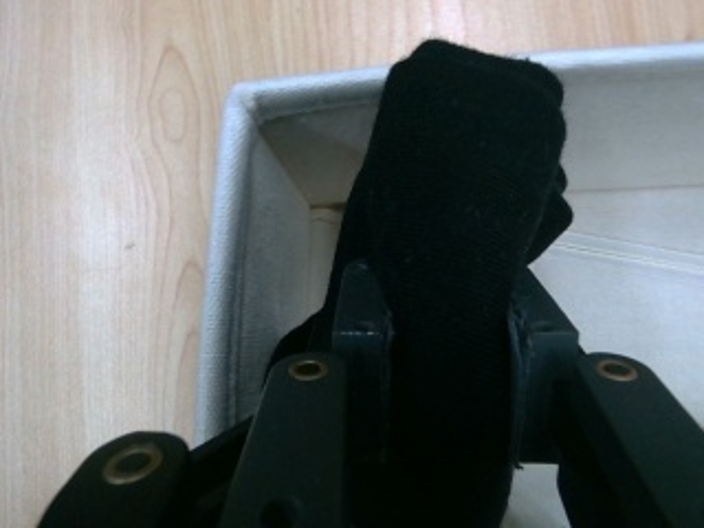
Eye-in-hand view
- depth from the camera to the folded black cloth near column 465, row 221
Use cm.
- 8 centimetres.
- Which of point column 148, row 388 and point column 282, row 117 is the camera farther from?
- Point column 148, row 388.
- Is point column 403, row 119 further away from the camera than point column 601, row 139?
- No.
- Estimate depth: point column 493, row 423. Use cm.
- 8 centimetres.
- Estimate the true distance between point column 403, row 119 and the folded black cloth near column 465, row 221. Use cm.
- 2 centimetres.
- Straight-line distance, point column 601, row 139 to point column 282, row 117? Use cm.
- 10 centimetres.
